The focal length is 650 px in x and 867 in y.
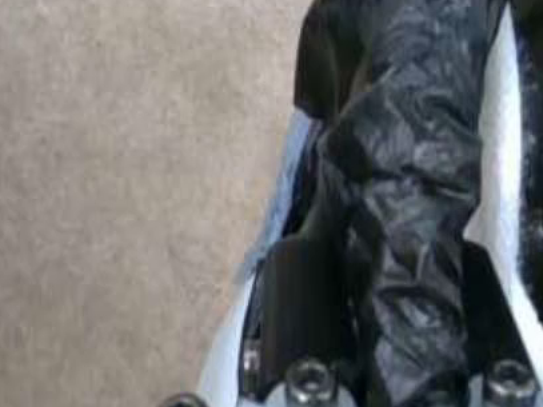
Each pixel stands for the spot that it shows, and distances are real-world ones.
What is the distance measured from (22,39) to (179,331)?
231 mm

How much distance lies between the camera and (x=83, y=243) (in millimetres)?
512

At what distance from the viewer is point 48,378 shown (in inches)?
18.21

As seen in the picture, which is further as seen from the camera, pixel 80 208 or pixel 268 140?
pixel 268 140

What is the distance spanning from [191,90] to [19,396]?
0.259 metres

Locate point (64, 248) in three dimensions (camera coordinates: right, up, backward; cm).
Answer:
(-15.6, -2.6, -50.5)

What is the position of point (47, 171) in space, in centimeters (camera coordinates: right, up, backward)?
(-17.5, 1.9, -52.5)

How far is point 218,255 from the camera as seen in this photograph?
0.554 meters

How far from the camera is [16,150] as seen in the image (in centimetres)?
52.3

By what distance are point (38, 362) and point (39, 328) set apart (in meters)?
0.019

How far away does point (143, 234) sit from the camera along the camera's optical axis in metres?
0.535

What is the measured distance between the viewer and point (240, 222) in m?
0.578

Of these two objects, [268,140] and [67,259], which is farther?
[268,140]

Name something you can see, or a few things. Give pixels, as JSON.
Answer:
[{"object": "black plastic bag", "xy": [415, 192]}]

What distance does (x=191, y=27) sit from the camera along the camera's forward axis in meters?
0.645

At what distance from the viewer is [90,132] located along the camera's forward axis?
55.4cm

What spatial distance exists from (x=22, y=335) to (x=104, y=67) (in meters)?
0.201
